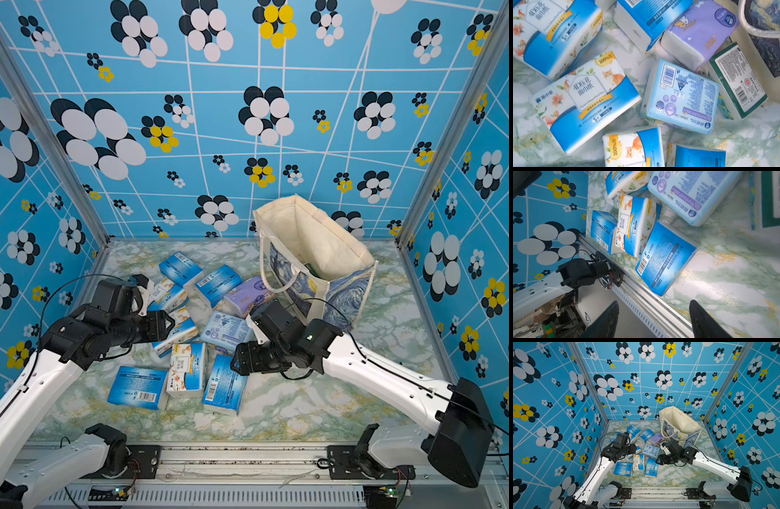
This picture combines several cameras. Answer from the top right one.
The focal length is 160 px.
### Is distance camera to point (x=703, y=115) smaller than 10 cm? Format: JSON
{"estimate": false}

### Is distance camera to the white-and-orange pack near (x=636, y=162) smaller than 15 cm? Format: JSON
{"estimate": false}

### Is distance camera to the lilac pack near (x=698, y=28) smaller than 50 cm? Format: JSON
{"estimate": true}

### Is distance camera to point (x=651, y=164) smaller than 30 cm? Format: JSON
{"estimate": true}

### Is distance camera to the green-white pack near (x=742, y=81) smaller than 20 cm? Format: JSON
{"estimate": false}

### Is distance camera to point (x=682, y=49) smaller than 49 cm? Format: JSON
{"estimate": true}

